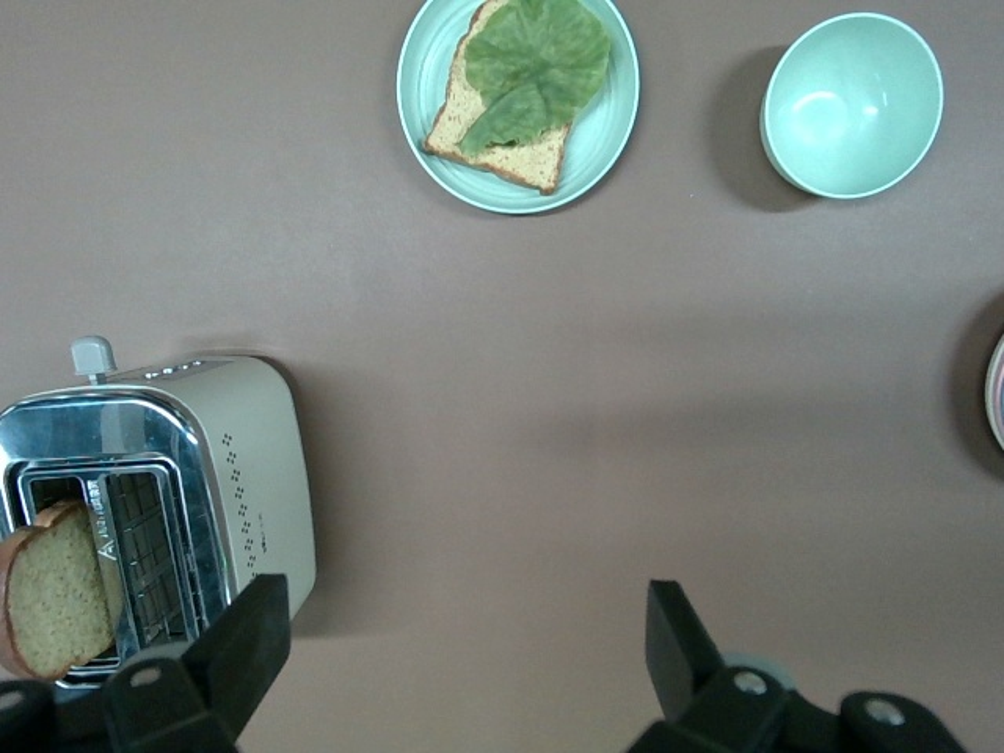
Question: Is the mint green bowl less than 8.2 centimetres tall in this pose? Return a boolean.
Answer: true

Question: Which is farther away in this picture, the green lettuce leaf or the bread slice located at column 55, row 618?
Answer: the green lettuce leaf

